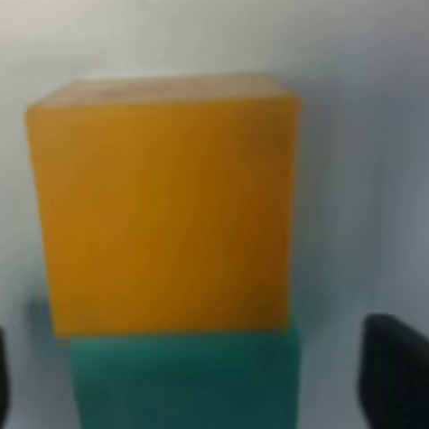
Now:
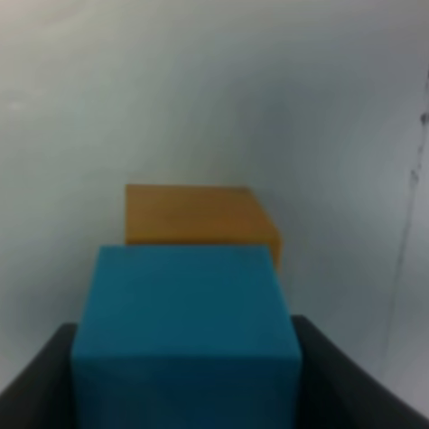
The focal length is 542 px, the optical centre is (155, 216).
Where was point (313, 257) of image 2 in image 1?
[387, 170]
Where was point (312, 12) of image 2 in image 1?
out of view
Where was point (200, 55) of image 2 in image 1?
out of view
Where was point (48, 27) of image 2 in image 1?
out of view
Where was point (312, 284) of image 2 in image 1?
[388, 210]
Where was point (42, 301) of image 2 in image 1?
[5, 253]
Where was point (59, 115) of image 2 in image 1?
out of view
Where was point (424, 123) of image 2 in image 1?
out of view
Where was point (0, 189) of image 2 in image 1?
out of view
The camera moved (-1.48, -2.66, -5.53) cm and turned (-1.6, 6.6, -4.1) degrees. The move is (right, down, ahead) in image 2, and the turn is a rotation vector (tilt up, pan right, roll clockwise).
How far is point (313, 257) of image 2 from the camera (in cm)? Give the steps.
In image 1: (387, 170)
Lens distortion: small
Corrected for the turn = (387, 170) rotated by (1.6, -6.6, 4.1) degrees = (320, 171)
Parallax in y = 171 - 257 = -86 px
Pixels from centre = 171 - 216 = -45 px
Depth = (focal length * move down - pixels from centre * move ahead) / parallax = (542 * (-2.66) - (-45) * (-5.53)) / (-86) = (-1441.72 - 248.85) / (-86) = -1690.57 / (-86) = 19.7 cm
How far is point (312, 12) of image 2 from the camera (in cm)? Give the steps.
In image 1: out of view, so can't triangulate
Estimated depth: about 16.9 cm
